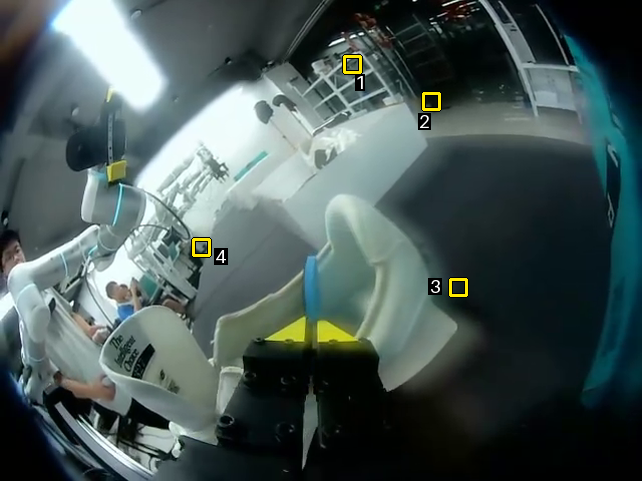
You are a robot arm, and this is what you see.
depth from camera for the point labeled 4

3572 mm.

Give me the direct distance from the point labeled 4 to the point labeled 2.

4803 mm.

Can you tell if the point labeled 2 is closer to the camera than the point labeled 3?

No.

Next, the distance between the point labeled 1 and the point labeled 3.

4085 mm.

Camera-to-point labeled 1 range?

2673 mm.

